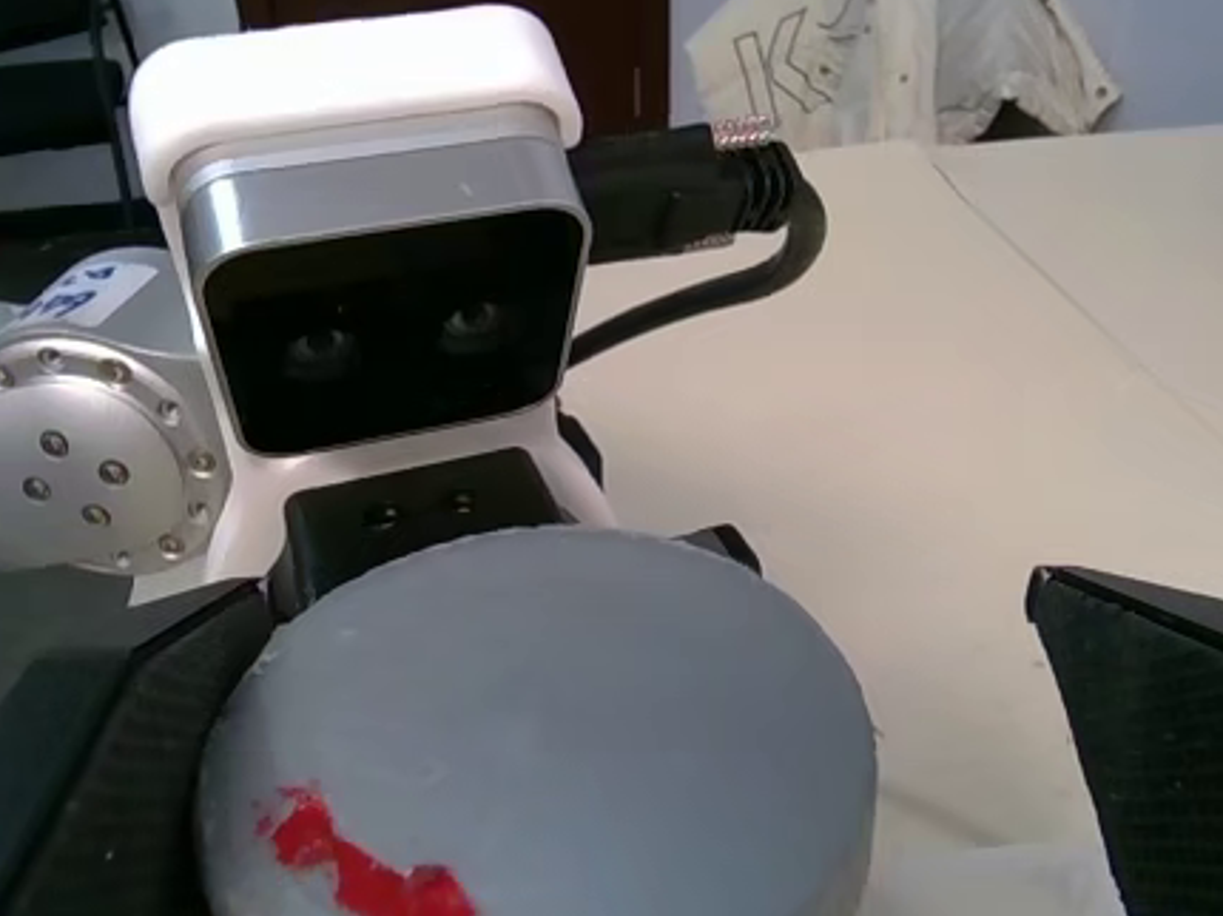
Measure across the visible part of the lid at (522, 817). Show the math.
Physical size: about 4.6 cm
Endpoints: (200, 817), (871, 817)
Apparent size = 871 - 200 = 671 px
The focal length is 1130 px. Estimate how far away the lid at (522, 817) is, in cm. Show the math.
Depth = focal length * physical size / apparent size = 1130 * 4.6 / 671 = 7.7 cm
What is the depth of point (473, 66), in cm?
12.0
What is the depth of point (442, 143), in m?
0.118
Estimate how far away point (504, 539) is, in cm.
9.6
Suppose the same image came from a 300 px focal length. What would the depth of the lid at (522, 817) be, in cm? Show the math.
Depth = focal length * physical size / apparent size = 300 * 4.6 / 671 = 2.1 cm
